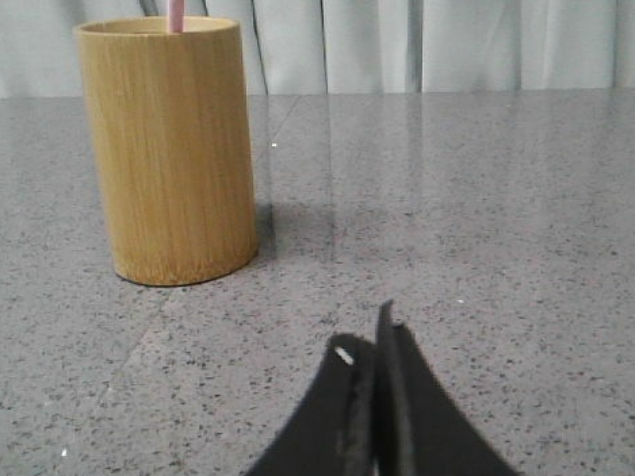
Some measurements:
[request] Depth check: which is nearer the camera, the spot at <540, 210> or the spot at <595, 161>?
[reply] spot at <540, 210>
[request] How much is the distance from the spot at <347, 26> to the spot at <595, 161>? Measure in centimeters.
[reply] 33.7
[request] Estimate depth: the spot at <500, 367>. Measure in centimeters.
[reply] 27.7
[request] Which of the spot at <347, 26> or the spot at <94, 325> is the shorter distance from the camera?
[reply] spot at <94, 325>
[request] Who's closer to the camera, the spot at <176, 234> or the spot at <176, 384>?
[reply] spot at <176, 384>
